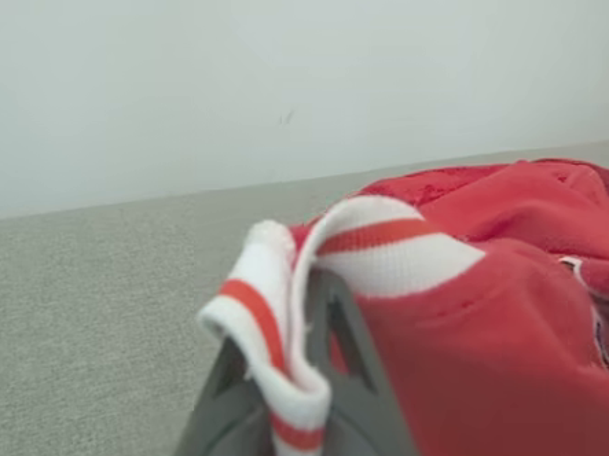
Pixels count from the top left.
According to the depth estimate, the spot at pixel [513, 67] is 29.5 inches from the camera.
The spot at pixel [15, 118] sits 22.9 inches from the camera.
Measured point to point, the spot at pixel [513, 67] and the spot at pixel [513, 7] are 2.5 inches apart.
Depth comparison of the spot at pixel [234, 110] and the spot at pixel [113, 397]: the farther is the spot at pixel [234, 110].
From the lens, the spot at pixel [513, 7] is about 28.3 inches away.
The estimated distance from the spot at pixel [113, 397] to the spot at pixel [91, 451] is 1.2 inches.
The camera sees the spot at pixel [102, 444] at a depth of 10.2 inches.
